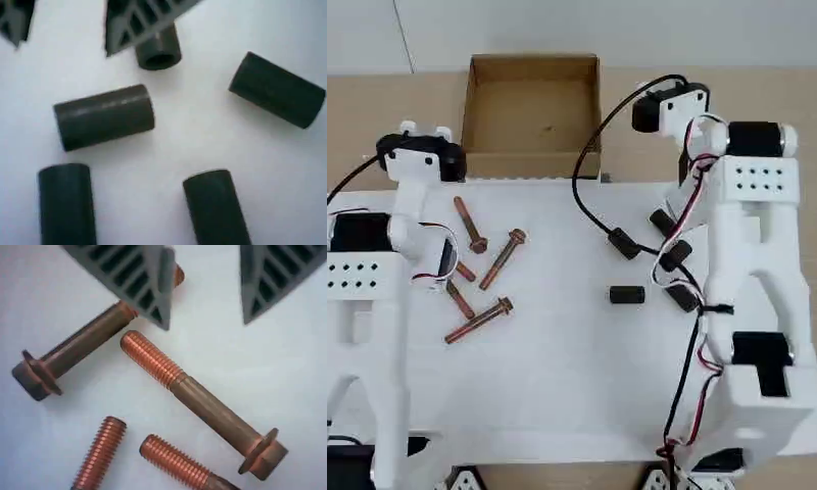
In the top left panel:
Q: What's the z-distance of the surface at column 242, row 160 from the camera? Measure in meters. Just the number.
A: 0.239
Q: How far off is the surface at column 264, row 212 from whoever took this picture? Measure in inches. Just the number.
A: 10.0
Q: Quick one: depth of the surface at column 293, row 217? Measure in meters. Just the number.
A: 0.259
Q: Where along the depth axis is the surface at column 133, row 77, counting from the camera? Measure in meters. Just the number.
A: 0.213
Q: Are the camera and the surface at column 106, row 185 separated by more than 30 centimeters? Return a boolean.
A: False
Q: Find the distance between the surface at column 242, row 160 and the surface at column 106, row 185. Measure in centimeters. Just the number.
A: 14.0
